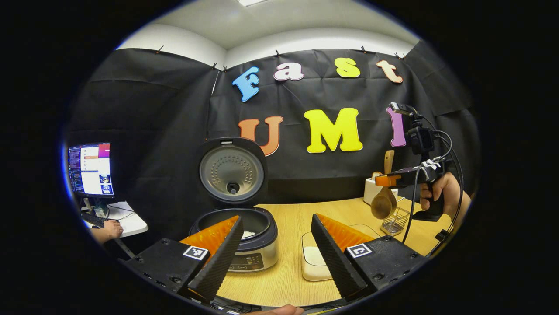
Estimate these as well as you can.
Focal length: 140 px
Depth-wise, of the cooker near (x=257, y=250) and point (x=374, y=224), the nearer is the cooker near (x=257, y=250).
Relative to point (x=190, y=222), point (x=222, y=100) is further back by 19.7 centimeters.
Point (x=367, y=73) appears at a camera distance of 61.3 centimeters.
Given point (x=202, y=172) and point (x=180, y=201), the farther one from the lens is point (x=180, y=201).
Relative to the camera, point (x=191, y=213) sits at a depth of 75.1 centimeters.
